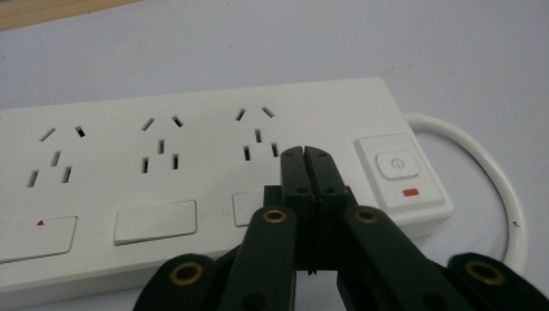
Taking depth into account, what's the distance between the spot at pixel x=89, y=217 and the round power button seen at x=396, y=165? Answer in a sentence. Answer: Taking depth into account, the spot at pixel x=89, y=217 and the round power button seen at x=396, y=165 are 0.128 m apart.
Tell me the distance from the viewpoint to the spot at pixel x=203, y=202. Answer in a sentence. Answer: The z-distance from the camera to the spot at pixel x=203, y=202 is 0.112 m.
Work out how far the spot at pixel x=478, y=195 is from the camera's viewpoint. Answer in a sentence. Answer: The camera sees the spot at pixel x=478, y=195 at a depth of 0.147 m.
How far from the camera would you say the round power button seen at x=396, y=165 is? Answer in a sentence. Answer: The depth of the round power button seen at x=396, y=165 is 0.125 m.
Quick sanity check: the spot at pixel x=247, y=125 more than 0.06 m out from the camera? True or false? Answer: True.
